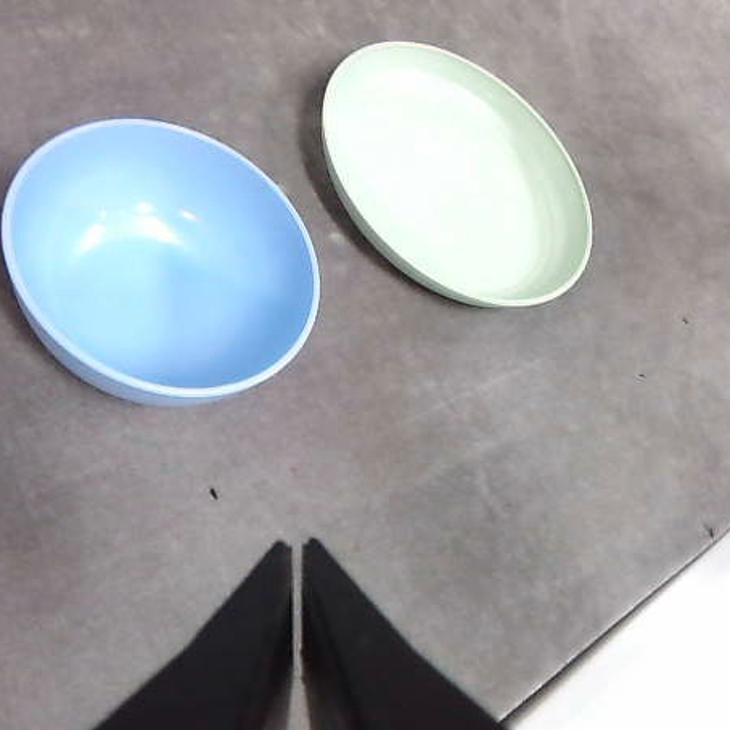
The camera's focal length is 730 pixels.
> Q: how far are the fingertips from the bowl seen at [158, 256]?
about 26.4 centimetres
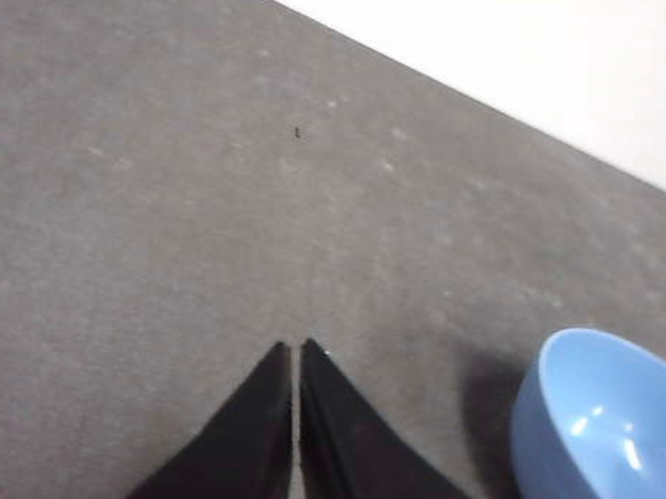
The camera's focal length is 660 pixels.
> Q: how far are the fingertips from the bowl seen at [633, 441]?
about 27.7 centimetres
